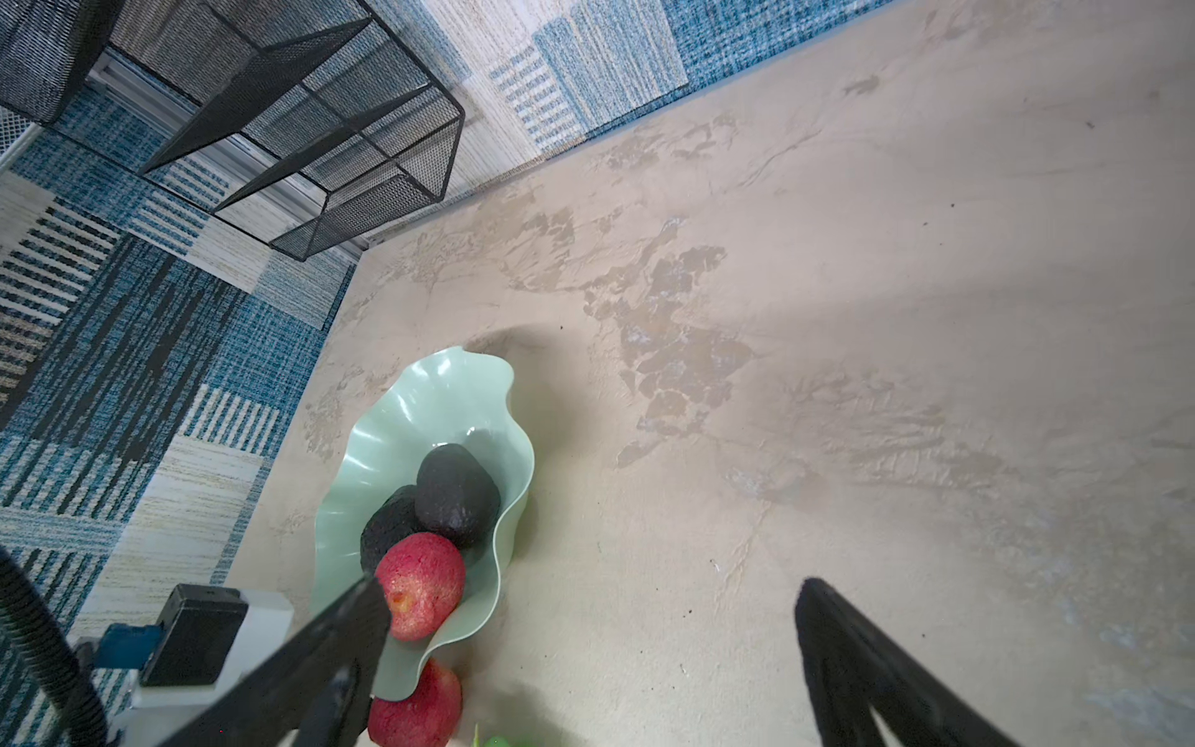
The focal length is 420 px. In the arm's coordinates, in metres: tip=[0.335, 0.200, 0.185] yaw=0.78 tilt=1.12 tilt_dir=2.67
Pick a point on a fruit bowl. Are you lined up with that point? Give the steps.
Fruit bowl: at (445, 400)
Where the gripper would land if lowered vertically: (763, 628)
Offset right in the picture ≈ -0.226 m
Offset up in the picture ≈ 0.169 m
Picture right, in the arm's axes = (cos(yaw), sin(yaw)) = (cos(0.78), sin(0.78)) = (0.711, 0.703)
Picture up, in the arm's axes = (-sin(yaw), cos(yaw)) = (-0.703, 0.711)
Move = offset right × picture right + offset up × picture up = -0.226 × (0.711, 0.703) + 0.169 × (-0.703, 0.711) = (-0.279, -0.039) m
Goal = tip + move = (0.335, 0.200) + (-0.279, -0.039) = (0.056, 0.161) m
Length of the move = √((-0.279)² + (-0.039)²) = 0.282 m
Lined up (within 0.02 m)? 0.282 ≥ 0.02, so no
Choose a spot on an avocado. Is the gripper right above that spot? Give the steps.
Avocado: at (458, 502)
Where the gripper would land if lowered vertically: (763, 628)
Offset right in the picture ≈ -0.181 m
Offset up in the picture ≈ 0.076 m
Picture right, in the arm's axes = (cos(yaw), sin(yaw)) = (cos(0.78), sin(0.78)) = (0.711, 0.703)
Picture up, in the arm's axes = (-sin(yaw), cos(yaw)) = (-0.703, 0.711)
Move = offset right × picture right + offset up × picture up = -0.181 × (0.711, 0.703) + 0.076 × (-0.703, 0.711) = (-0.182, -0.073) m
Goal = tip + move = (0.335, 0.200) + (-0.182, -0.073) = (0.153, 0.127) m
Length of the move = √((-0.182)² + (-0.073)²) = 0.196 m
Lined up (within 0.02 m)? 0.196 ≥ 0.02, so no
